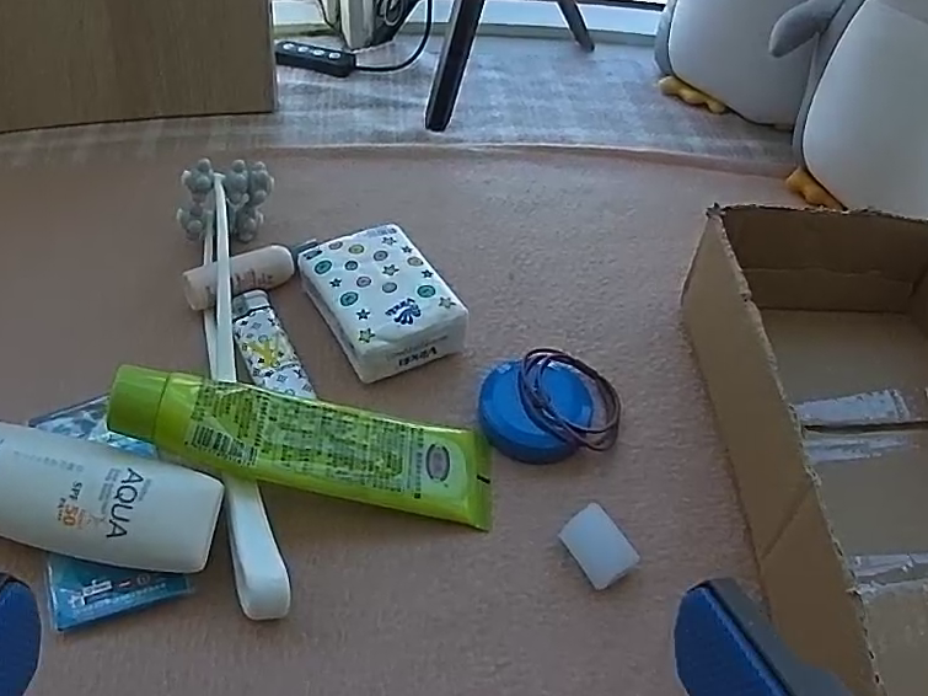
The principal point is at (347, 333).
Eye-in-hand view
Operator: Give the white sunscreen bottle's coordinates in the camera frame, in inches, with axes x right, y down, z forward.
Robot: (-4.0, 2.0, 10.6)
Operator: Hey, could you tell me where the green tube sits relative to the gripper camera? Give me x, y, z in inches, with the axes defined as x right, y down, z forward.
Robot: (-1.5, 1.1, 11.4)
